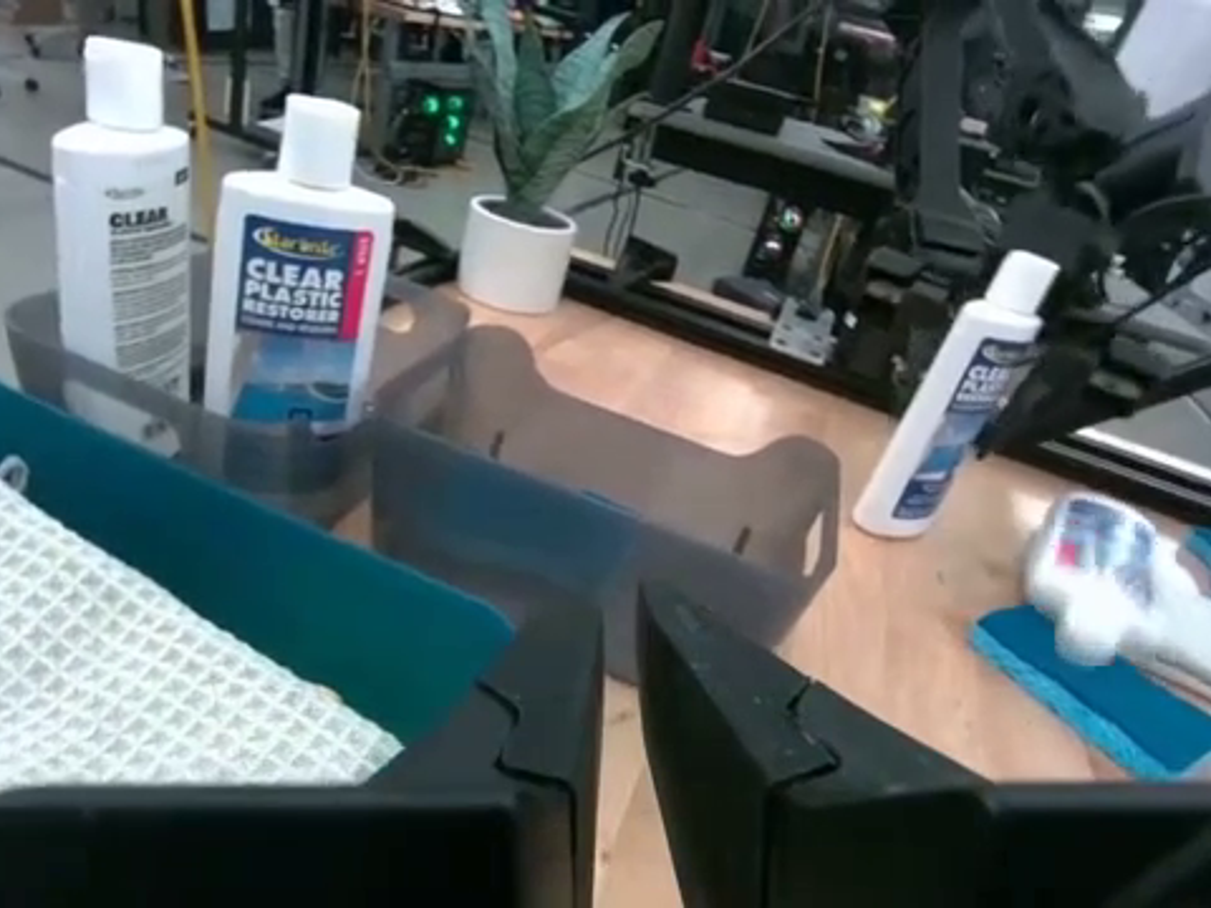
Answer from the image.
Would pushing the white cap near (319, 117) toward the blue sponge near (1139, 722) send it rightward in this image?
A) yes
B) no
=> A) yes
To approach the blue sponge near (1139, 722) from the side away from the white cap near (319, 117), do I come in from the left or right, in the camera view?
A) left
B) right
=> B) right
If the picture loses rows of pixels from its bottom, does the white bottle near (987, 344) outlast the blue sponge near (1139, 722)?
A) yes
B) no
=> A) yes
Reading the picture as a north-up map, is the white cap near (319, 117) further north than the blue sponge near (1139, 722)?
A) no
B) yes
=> B) yes
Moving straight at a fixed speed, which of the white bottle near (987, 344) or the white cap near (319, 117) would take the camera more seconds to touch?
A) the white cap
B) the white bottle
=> B) the white bottle
